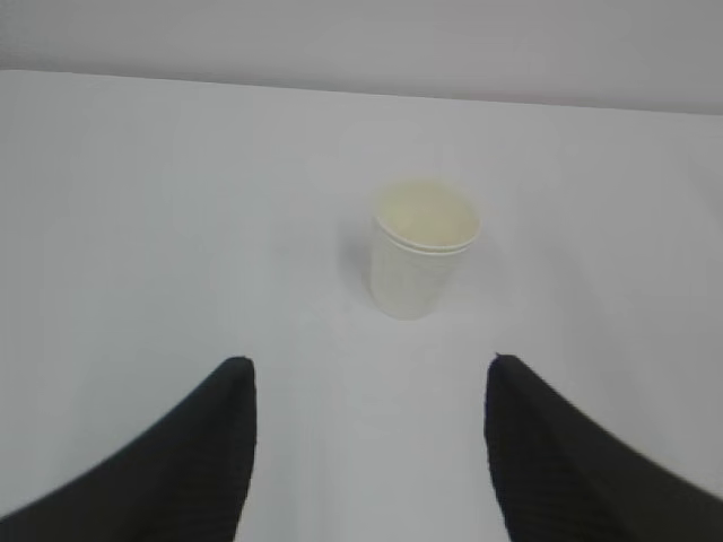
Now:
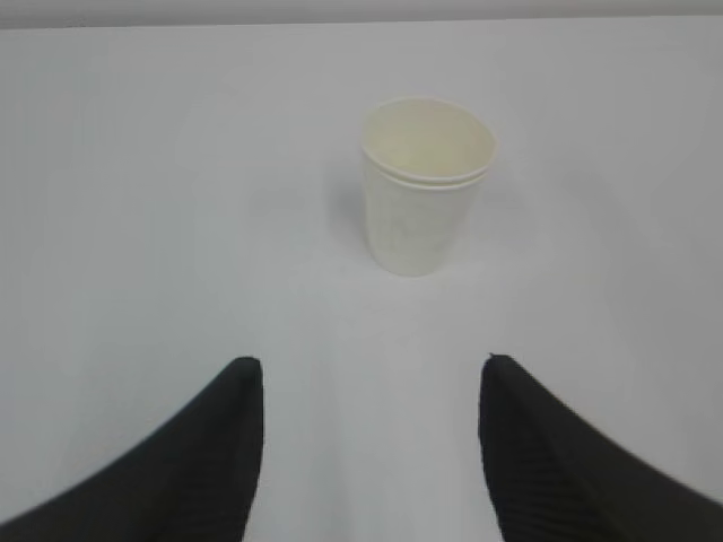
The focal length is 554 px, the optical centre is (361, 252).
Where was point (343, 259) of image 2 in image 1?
[349, 300]
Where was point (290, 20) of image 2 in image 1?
[315, 83]
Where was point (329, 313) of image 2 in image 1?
[334, 346]
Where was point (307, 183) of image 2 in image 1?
[322, 232]
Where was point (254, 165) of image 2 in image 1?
[278, 212]
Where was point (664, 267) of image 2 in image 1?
[615, 329]
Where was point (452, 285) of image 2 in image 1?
[438, 330]
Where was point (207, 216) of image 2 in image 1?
[236, 254]
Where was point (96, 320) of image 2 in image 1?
[143, 336]
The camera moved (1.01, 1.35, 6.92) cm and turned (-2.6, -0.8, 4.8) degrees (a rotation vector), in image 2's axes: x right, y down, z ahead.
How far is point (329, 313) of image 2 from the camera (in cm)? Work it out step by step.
In image 1: (334, 346)
Lens distortion: small
With the camera's turn undone = (334, 346) rotated by (2.6, 0.8, -4.8) degrees = (349, 322)
Parallax in x = 349 - 329 = 20 px
Pixels from centre = 349 - 361 = -12 px
Depth = (focal length × move right - pixels from centre × move ahead) / parallax = (554 × 1.01 - (-12) × 6.92) / 20 = (559.54 - (-83.04)) / 20 = 642.58 / 20 = 32.1 cm
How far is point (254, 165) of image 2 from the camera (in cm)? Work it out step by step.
In image 1: (278, 212)
Lens distortion: small
With the camera's turn undone = (278, 212) rotated by (2.6, 0.8, -4.8) degrees = (281, 194)
Parallax in y = 194 - 165 = 29 px
Pixels from centre = 194 - 252 = -58 px
Depth = (focal length × move down - pixels from centre × move ahead) / parallax = (554 × 1.35 - (-58) × 6.92) / 29 = (747.9 - (-401.36)) / 29 = 1149.26 / 29 = 39.6 cm
